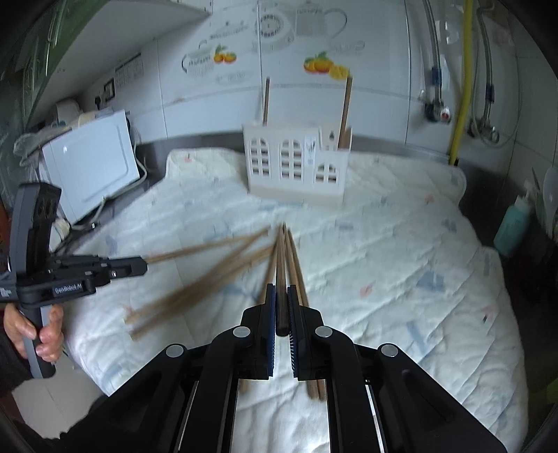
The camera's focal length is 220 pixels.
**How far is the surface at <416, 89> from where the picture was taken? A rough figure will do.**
30 centimeters.

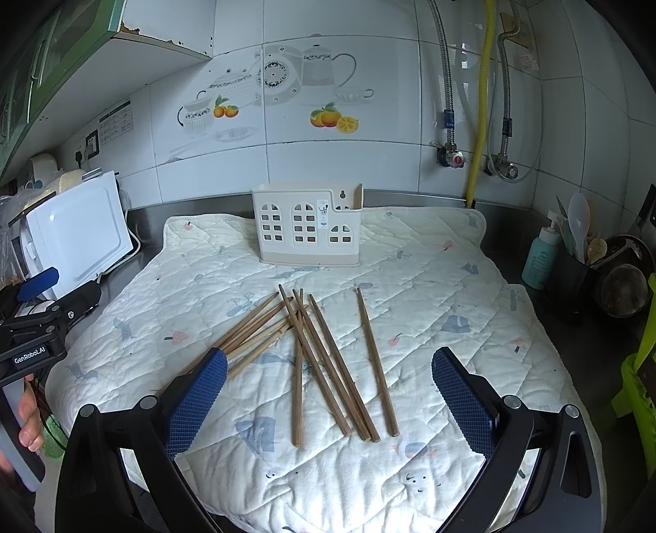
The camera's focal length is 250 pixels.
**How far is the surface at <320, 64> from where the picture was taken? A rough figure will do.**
38 centimeters.

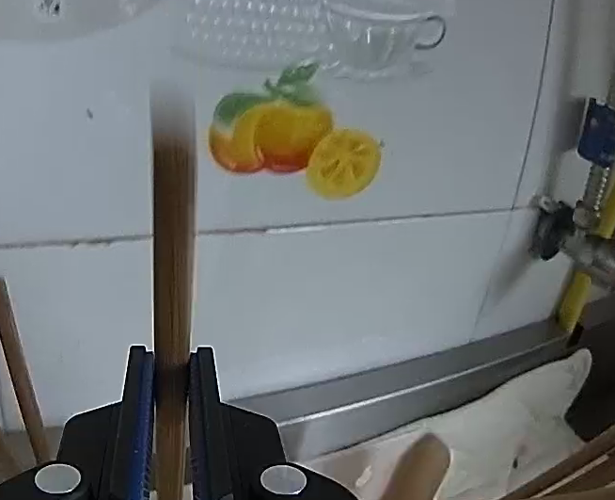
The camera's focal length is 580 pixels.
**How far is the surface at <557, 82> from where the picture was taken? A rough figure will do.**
36 centimeters.

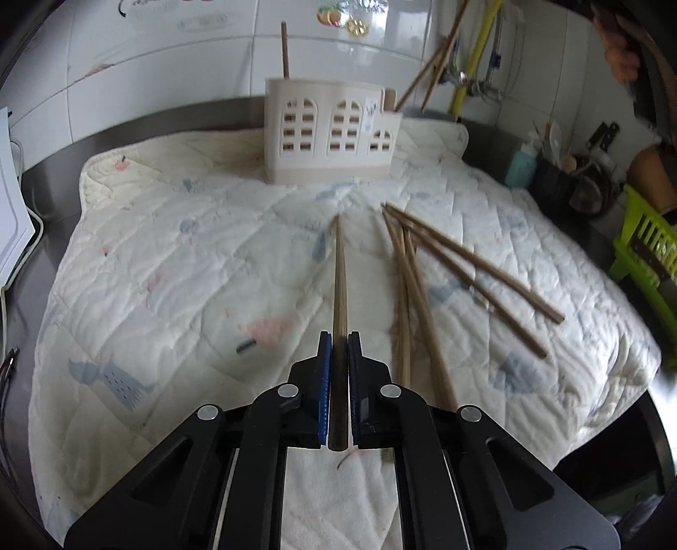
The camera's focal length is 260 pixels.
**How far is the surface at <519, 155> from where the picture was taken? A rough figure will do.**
47 centimeters.

